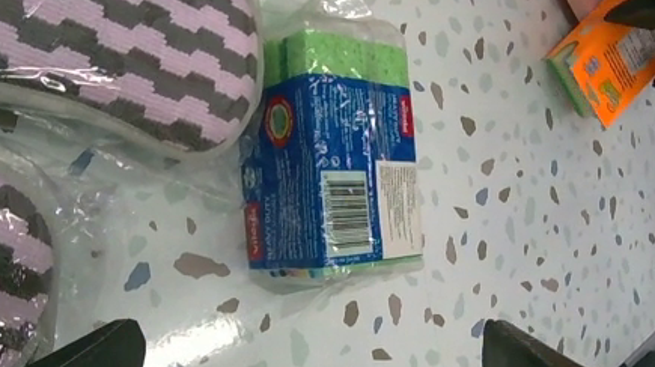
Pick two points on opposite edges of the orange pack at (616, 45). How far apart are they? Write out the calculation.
Real size: about 8.5 cm
Endpoints: (587, 16), (652, 81)
Apparent size = sqrt((652 - 587)^2 + (81 - 16)^2) = 92 px
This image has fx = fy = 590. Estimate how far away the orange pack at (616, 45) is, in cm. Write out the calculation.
Depth = focal length * real size / apparent size = 590 * 8.5 / 92 = 54.5 cm
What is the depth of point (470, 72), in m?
0.462
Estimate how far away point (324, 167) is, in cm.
26.9
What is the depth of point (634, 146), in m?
0.670
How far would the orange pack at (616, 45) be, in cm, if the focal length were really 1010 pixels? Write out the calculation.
Depth = focal length * real size / apparent size = 1010 * 8.5 / 92 = 93.3 cm
